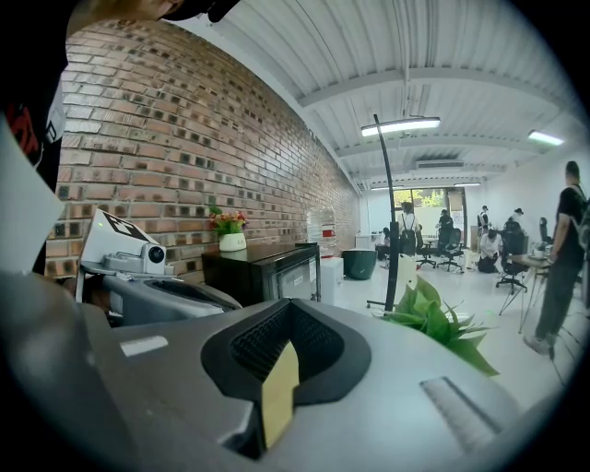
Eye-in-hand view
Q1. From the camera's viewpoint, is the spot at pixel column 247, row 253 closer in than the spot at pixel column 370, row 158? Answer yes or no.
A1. yes

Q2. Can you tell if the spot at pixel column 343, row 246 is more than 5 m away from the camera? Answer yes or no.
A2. no

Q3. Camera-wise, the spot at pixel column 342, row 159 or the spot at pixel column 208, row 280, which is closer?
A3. the spot at pixel column 208, row 280

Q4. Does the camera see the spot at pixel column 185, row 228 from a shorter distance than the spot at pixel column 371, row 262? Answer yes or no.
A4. yes

